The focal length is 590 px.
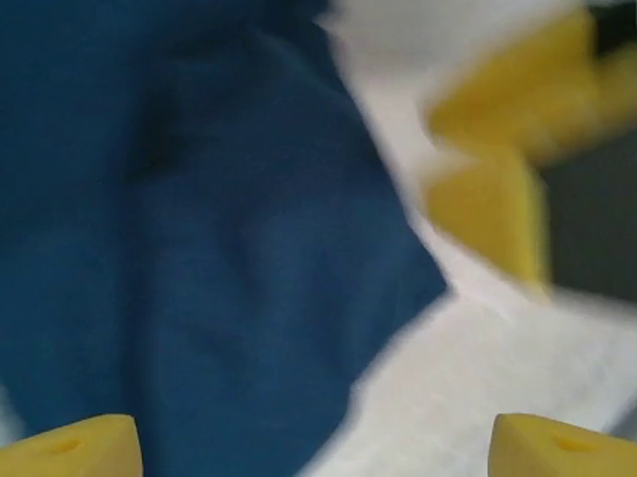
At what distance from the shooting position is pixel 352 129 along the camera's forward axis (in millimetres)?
252

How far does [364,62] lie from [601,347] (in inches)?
8.73

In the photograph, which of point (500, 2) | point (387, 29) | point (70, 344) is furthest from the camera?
point (500, 2)

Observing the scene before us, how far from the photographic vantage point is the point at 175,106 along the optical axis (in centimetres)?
20.7

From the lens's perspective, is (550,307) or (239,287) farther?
(550,307)

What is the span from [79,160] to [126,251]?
3.3cm

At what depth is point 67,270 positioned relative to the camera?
18.8 centimetres

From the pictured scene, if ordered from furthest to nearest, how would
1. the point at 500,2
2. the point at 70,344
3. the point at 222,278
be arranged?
the point at 500,2, the point at 222,278, the point at 70,344

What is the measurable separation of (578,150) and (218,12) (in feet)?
0.48

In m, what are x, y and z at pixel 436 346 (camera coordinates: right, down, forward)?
(0.055, 0.050, 0.280)

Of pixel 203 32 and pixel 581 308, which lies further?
pixel 581 308

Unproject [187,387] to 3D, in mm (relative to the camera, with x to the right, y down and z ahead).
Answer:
(-46, 52, 209)

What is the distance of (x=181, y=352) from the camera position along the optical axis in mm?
209

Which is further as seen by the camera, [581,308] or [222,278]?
[581,308]

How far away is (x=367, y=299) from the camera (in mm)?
253

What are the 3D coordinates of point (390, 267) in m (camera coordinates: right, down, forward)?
(0.031, 0.013, 0.260)

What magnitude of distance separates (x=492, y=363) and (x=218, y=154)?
6.93 inches

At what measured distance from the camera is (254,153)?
0.23m

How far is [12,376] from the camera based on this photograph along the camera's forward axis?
17.9cm

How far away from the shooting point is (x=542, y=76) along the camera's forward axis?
0.20 m

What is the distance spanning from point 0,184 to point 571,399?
0.30 m

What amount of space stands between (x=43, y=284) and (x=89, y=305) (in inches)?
0.63

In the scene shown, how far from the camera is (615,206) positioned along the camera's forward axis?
0.417 ft
